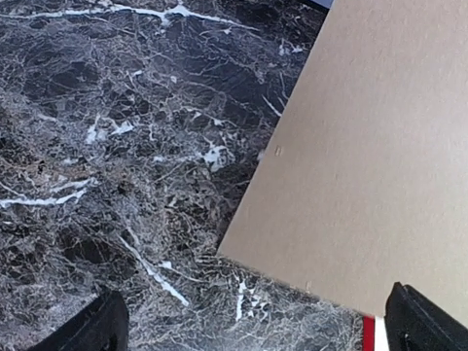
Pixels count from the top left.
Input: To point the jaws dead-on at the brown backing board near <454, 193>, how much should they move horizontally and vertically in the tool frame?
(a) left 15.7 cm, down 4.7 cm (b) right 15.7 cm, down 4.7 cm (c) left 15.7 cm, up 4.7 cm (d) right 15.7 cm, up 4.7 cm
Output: b
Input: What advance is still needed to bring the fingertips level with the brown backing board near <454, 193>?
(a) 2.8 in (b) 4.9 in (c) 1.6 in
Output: b
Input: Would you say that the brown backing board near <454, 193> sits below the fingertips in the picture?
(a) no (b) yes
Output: a
